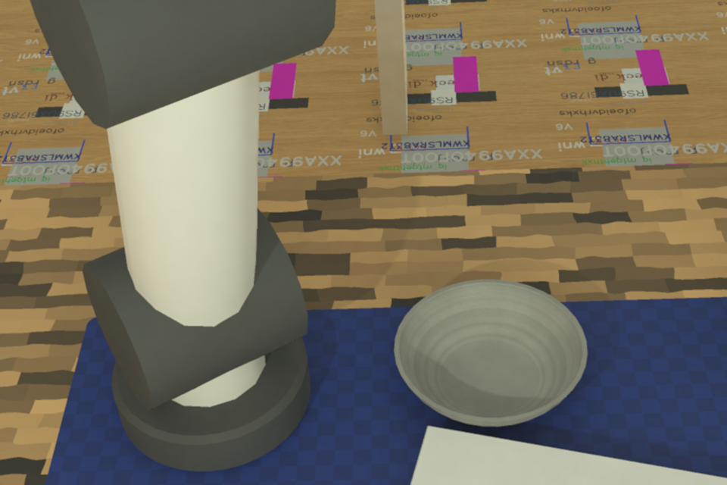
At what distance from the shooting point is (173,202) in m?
0.585

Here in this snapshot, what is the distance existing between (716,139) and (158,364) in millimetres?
1626

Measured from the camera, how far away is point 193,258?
629 millimetres

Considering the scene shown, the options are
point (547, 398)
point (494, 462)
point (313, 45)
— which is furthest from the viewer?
point (547, 398)

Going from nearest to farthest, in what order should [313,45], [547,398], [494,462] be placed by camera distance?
1. [313,45]
2. [494,462]
3. [547,398]

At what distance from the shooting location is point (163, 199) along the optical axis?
0.585 m

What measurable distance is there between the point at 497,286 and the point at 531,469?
0.496 ft

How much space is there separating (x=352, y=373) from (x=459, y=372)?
0.073m

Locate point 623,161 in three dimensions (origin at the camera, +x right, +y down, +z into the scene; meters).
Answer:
(0.457, -0.143, 2.074)

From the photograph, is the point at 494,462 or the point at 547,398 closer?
the point at 494,462

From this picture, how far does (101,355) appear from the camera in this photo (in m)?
0.833

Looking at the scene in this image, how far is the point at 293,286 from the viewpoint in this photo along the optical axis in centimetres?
71.0

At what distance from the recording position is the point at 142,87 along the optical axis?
480 mm

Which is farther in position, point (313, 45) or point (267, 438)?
point (267, 438)

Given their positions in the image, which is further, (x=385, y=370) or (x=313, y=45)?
(x=385, y=370)

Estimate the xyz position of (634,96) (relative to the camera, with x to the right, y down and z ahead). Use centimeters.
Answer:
(50.9, -27.3, 221.2)

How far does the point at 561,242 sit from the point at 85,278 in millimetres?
359

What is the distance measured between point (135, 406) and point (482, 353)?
9.23 inches

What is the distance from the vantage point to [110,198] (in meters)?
0.962

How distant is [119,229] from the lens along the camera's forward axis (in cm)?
93.2

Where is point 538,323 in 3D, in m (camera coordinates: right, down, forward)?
(0.120, 0.056, 0.806)

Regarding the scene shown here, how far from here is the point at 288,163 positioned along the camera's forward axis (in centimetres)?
212.8

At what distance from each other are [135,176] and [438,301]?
0.963 feet
